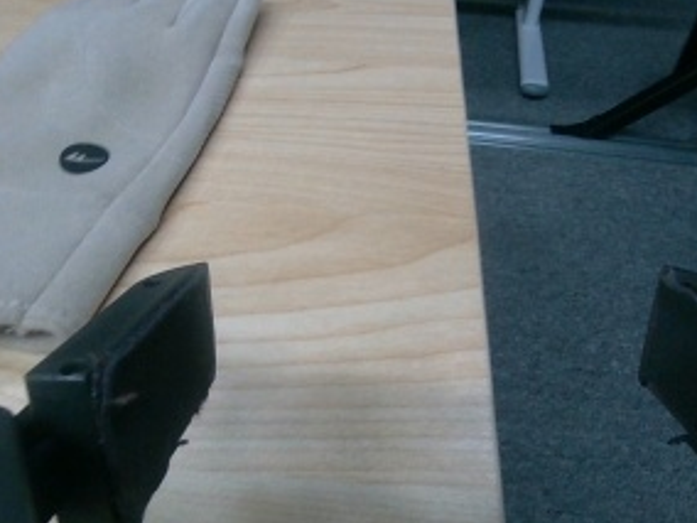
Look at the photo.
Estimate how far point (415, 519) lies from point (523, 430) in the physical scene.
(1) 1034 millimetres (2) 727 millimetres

2

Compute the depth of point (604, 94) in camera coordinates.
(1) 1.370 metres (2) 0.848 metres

1

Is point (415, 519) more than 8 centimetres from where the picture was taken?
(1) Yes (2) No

1

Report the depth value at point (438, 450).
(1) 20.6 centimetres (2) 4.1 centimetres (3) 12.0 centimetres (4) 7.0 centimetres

3

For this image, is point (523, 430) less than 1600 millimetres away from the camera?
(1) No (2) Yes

2

